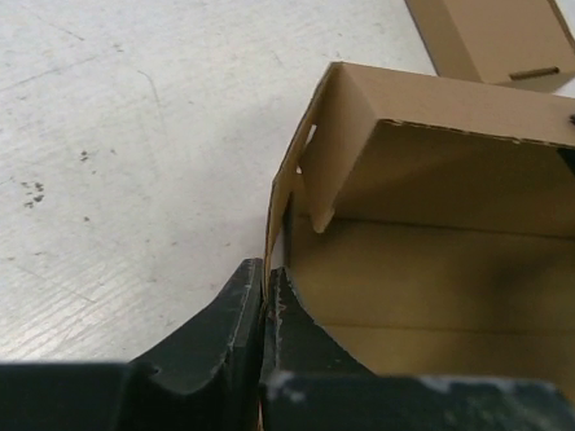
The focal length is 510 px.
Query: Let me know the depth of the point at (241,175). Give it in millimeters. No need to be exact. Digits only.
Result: 240
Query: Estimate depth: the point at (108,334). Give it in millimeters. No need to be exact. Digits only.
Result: 200
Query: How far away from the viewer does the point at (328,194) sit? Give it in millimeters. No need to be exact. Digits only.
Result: 163
